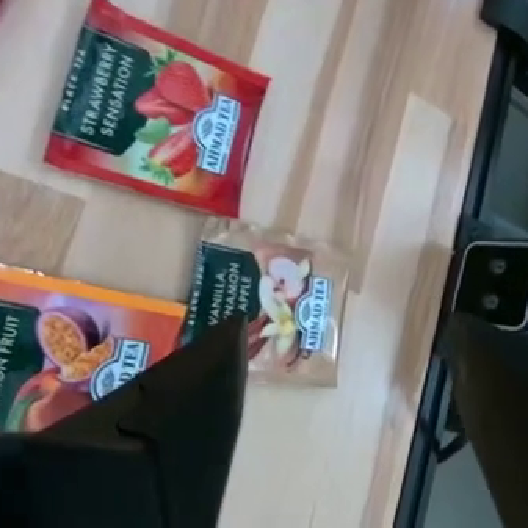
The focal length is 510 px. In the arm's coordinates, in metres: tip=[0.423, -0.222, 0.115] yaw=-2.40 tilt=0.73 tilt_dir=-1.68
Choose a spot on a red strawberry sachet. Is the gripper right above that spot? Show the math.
Red strawberry sachet: pixel (162, 102)
Going straight down, the gripper lands at: (179, 324)
Offset right in the image ~ -0.012 m
Offset up in the image ~ 0.086 m
Image right, in the arm's axes = (cos(yaw), sin(yaw)) = (cos(-2.40), sin(-2.40)) = (-0.737, -0.675)
Image up, in the arm's axes = (-sin(yaw), cos(yaw)) = (0.675, -0.737)
Move = offset right * image right + offset up * image up = -0.012 * (-0.737, -0.675) + 0.086 * (0.675, -0.737) = (0.067, -0.055) m
Goal = tip + move = (0.423, -0.222) + (0.067, -0.055) = (0.490, -0.277) m
Length of the move = sqrt(0.067**2 + (-0.055)**2) = 0.087 m
Lined up (within 0.02 m)? 0.087 >= 0.02, so no
